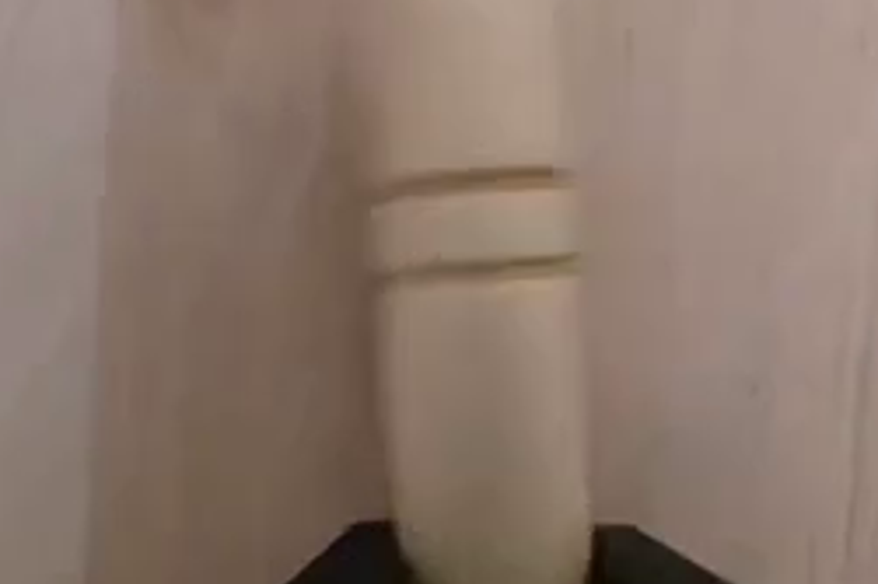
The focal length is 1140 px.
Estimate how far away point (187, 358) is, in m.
0.107
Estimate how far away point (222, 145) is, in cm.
10.6
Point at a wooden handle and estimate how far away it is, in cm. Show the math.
Pixel: (473, 232)
Edges: (383, 398), (582, 388)
Apparent size = sqrt((582 - 383)^2 + (398 - 388)^2) = 199 px
True size: about 1.7 cm
Distance = focal length * true size / apparent size = 1140 * 1.7 / 199 = 9.7 cm
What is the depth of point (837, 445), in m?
0.120
